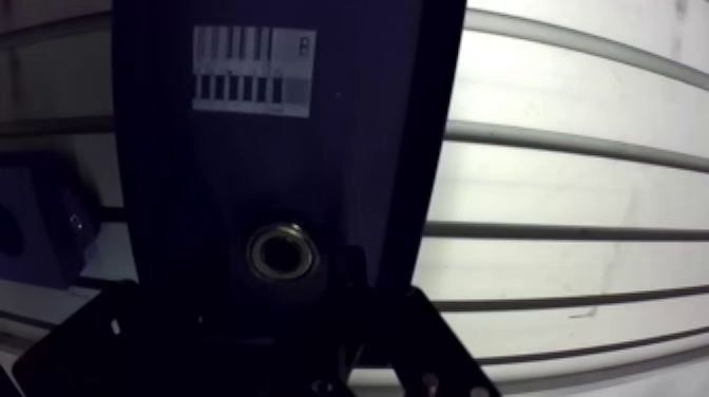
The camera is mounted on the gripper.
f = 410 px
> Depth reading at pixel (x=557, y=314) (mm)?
From the lens, pixel (x=557, y=314) is about 225 millimetres away.
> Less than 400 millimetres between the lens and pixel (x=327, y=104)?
Yes
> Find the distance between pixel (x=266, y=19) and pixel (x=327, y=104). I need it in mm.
Measured point to point, pixel (x=266, y=19) and pixel (x=327, y=104) are 42 millimetres apart.
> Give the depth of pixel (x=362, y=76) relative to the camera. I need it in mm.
The estimated depth of pixel (x=362, y=76) from the camera is 154 millimetres.
